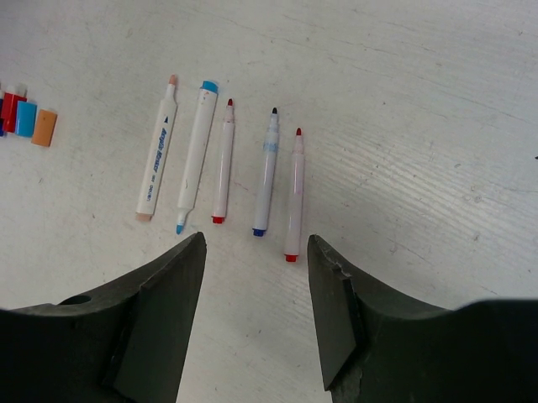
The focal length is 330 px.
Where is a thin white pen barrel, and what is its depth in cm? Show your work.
Location: (292, 247)
Opposite edges: (291, 255), (298, 153)
Size in pixels = sqrt((298 - 291)**2 + (255 - 153)**2) = 102 px
True size ~ 6.8 cm
Depth = focal length * true size / size in pixels = 330 * 6.8 / 102 = 22.0 cm
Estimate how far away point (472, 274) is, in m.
0.192
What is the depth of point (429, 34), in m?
0.198
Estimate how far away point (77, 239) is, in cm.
28.0
